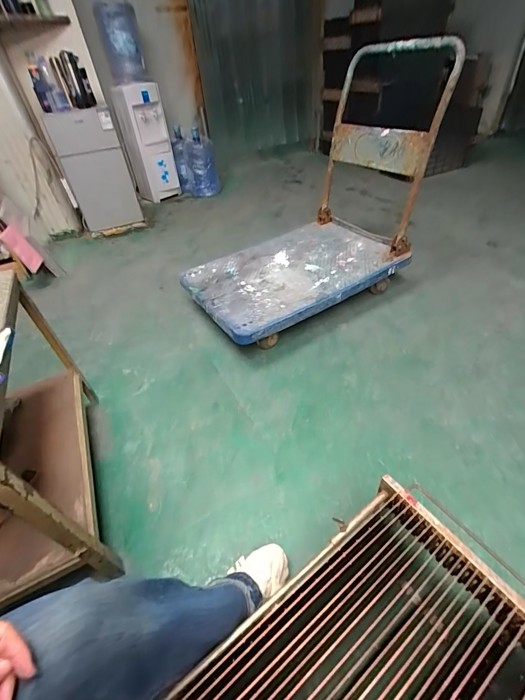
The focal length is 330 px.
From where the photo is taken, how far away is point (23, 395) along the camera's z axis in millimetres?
993

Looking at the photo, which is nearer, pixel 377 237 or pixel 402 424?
pixel 402 424

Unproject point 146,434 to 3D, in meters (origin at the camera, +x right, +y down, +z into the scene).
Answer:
(-0.373, 0.271, 1.062)

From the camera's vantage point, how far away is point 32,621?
1.089 ft

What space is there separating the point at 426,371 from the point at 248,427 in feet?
2.11

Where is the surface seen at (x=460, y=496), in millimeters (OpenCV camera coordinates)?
(497, 367, 828)

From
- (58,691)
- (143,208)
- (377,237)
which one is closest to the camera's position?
(58,691)

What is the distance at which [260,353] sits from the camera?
1.30 metres

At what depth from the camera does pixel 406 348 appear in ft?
4.00

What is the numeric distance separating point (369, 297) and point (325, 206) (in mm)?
546

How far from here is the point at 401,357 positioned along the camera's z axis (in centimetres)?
118.8

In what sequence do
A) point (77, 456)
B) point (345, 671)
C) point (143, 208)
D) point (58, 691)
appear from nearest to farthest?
point (58, 691) < point (345, 671) < point (77, 456) < point (143, 208)

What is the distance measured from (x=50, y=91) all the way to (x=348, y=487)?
2.38m

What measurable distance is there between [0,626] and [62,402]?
0.75m

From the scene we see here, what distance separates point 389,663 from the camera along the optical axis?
0.45 meters

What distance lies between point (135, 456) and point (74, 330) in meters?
0.81

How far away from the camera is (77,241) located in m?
2.15

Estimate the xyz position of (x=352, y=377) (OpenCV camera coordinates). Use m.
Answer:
(0.315, 0.095, 1.157)

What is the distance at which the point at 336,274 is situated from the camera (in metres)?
1.39

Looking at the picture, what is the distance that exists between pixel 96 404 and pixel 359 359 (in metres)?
0.96

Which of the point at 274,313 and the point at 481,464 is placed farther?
the point at 274,313

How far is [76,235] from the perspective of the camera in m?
2.19

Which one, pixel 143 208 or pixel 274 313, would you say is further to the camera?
pixel 143 208
